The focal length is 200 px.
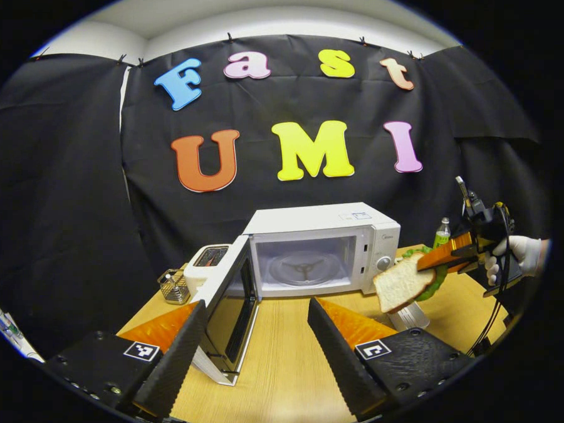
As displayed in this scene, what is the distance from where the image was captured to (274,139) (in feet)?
2.69

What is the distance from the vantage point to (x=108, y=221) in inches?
24.18

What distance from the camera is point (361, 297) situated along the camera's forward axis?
50.2cm

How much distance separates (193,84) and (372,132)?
35.34 inches

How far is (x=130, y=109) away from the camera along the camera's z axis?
25.67 inches

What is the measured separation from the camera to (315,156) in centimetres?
84.6

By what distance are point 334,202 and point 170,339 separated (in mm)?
872

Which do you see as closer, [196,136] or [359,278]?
[359,278]

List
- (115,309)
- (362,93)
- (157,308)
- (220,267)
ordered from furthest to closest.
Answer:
(362,93) → (115,309) → (157,308) → (220,267)

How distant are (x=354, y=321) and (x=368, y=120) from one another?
993 mm

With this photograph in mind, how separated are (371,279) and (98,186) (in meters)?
1.07

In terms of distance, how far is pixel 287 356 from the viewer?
325mm

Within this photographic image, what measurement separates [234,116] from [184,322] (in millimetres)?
898

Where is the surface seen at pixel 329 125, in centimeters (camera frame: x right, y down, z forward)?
(22.8, -44.8, 82.3)

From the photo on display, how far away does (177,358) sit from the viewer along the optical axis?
64 mm

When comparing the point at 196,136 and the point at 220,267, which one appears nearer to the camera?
the point at 220,267

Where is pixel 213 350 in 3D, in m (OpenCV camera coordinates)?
(-0.093, 0.228, 0.210)

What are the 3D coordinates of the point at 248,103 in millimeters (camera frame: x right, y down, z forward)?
(-137, -560, 776)

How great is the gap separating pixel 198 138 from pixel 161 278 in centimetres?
66.4

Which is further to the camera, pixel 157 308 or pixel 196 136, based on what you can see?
pixel 196 136

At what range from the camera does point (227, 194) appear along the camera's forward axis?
83.1 cm

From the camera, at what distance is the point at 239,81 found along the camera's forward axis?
0.74 meters

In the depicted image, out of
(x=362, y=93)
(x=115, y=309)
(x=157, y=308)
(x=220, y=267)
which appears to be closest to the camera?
(x=220, y=267)
